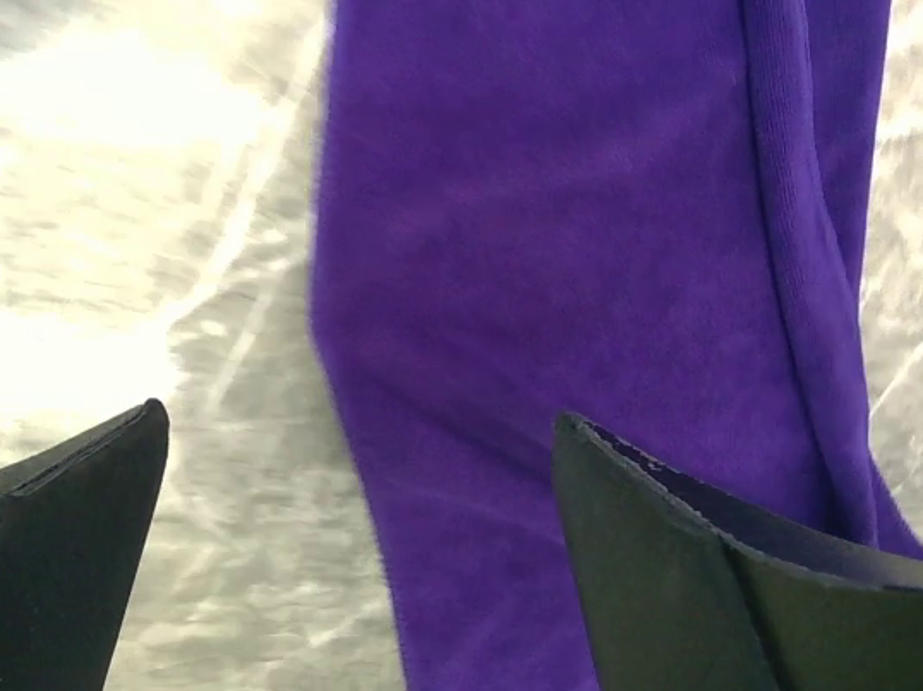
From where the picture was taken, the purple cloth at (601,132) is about 25.1 cm away.
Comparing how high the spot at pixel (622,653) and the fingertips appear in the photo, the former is lower.
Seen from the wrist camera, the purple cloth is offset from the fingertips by 8.6 cm right.
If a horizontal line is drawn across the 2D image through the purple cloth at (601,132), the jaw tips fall below it.
